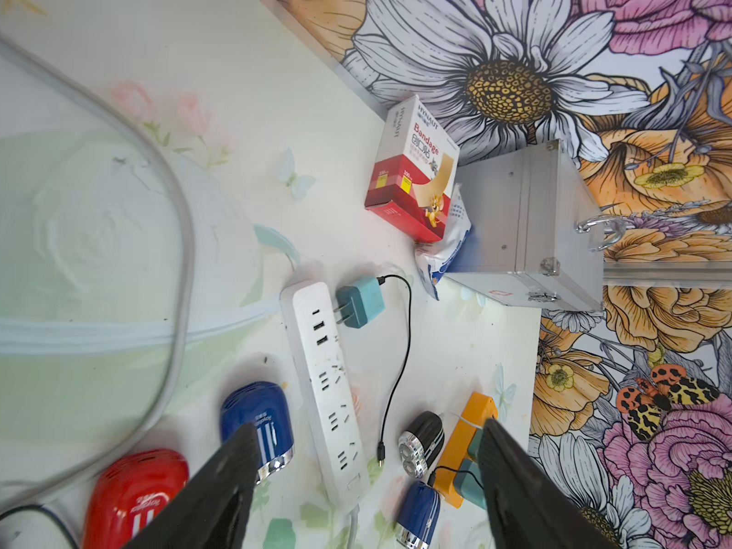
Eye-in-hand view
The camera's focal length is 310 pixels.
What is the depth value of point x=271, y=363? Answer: 28.9 centimetres
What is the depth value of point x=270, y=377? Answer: 28.8 centimetres
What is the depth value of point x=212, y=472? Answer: 7.5 centimetres
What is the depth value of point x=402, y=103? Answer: 37.3 centimetres
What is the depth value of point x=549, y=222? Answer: 34.8 centimetres
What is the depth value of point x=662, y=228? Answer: 51.4 centimetres
